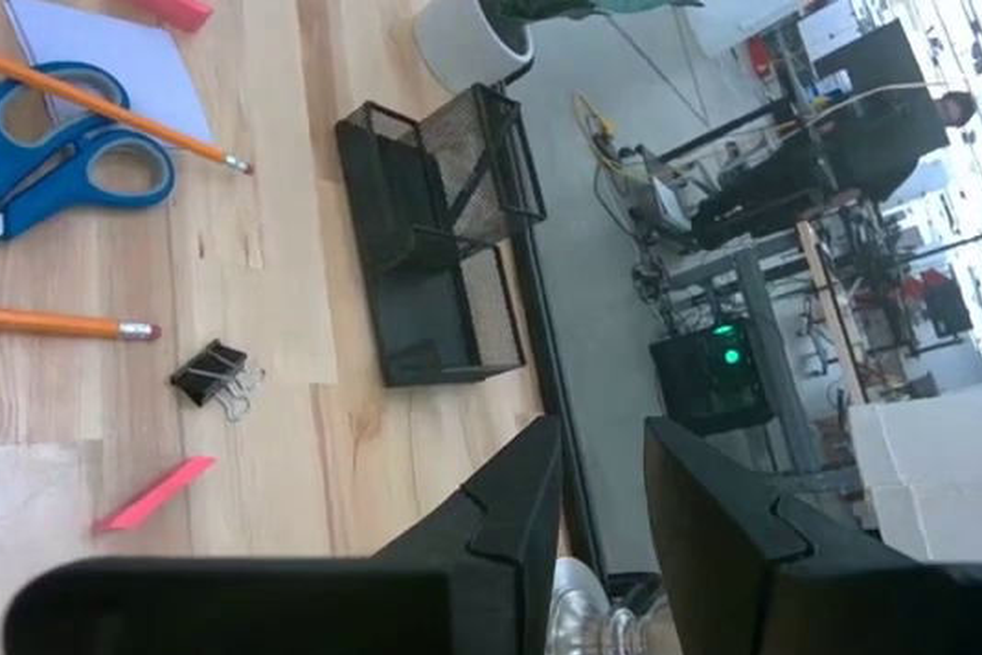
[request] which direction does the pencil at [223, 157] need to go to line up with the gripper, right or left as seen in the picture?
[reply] Right.
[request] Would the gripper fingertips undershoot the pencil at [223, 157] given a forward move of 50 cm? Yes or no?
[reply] No.
